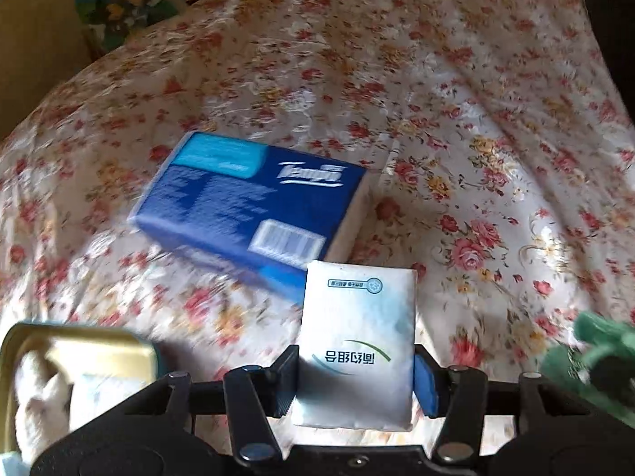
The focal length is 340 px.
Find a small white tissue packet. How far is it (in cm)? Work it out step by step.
Pixel: (356, 349)
Edge pixels: (352, 428), (360, 266)
Span in pixels = sqrt((360 - 352)^2 + (428 - 266)^2) = 162 px
Actual span ≈ 6.9 cm
Depth = focal length * actual span / span in pixels = 340 * 6.9 / 162 = 14.5 cm
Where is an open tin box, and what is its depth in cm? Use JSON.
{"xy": [76, 340], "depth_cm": 20.8}
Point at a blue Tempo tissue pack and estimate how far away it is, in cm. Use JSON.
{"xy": [253, 210], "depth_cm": 19.6}
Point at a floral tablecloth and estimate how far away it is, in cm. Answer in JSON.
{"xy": [489, 139], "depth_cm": 30.9}
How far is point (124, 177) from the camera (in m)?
0.273
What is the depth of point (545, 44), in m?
0.418
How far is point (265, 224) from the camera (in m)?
0.192
